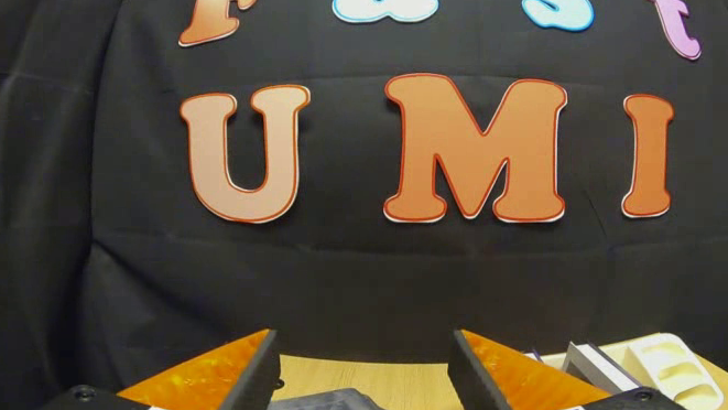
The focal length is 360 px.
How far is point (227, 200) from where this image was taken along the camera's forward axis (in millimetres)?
707

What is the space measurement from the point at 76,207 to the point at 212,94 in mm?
522

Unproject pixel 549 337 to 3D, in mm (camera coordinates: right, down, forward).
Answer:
(444, 367, 708)

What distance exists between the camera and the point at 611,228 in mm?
644

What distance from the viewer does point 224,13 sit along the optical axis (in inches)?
26.15

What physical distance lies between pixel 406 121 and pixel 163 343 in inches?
35.85

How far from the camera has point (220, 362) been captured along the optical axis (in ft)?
0.360

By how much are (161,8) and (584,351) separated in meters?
1.213

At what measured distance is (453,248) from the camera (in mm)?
679

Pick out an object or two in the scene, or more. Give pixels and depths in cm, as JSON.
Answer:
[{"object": "wooden table", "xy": [414, 402], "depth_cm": 59.9}]

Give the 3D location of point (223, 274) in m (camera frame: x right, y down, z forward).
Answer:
(-0.329, 0.189, 0.763)

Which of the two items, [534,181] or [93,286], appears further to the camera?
[93,286]

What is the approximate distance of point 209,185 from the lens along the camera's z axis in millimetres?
706

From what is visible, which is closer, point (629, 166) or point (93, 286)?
point (629, 166)

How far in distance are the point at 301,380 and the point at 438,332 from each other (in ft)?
1.091

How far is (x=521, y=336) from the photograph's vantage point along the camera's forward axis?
2.345ft

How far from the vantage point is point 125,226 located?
757 mm
